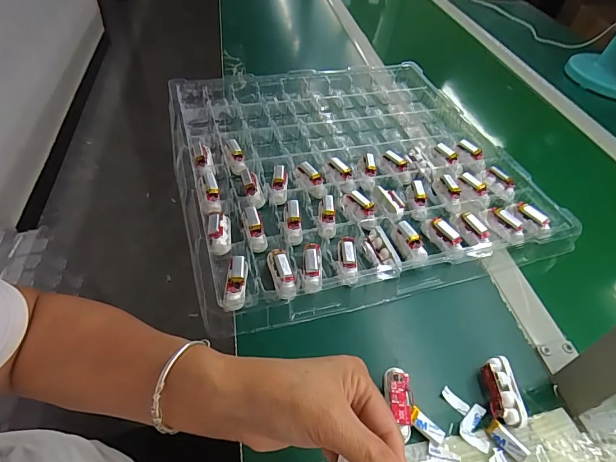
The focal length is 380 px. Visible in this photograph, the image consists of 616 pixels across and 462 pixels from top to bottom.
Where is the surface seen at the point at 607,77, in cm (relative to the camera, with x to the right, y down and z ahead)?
(65.1, -33.4, 83.3)

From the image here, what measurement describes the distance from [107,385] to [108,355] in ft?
0.07

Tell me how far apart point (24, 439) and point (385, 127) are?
60.8 centimetres

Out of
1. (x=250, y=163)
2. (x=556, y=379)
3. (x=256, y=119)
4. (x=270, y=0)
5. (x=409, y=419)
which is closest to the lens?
(x=409, y=419)

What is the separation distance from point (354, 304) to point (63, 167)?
1.61m

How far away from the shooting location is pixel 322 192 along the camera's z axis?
50.9 cm

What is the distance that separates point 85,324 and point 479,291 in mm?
393

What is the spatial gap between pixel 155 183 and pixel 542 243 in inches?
58.09

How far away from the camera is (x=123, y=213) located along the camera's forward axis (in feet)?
5.01

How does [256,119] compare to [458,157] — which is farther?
[256,119]

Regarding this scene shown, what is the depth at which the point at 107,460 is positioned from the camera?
15.41 inches

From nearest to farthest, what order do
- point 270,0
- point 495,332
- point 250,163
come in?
1. point 495,332
2. point 250,163
3. point 270,0

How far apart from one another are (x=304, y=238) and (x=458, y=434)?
0.25 m

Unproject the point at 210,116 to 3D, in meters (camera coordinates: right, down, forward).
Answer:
(-0.155, -0.183, 0.609)

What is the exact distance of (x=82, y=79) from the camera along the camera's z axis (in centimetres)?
174.3

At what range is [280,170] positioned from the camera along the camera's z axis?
0.52 meters

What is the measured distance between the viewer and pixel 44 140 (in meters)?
1.61

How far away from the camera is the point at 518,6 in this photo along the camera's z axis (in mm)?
1332

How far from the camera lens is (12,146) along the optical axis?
5.046ft

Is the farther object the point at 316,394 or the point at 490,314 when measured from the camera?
the point at 490,314

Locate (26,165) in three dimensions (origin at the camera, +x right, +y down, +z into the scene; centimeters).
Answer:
(-115.5, -27.0, 156.9)

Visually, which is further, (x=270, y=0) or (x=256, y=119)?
(x=270, y=0)

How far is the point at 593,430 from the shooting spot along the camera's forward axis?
340 millimetres
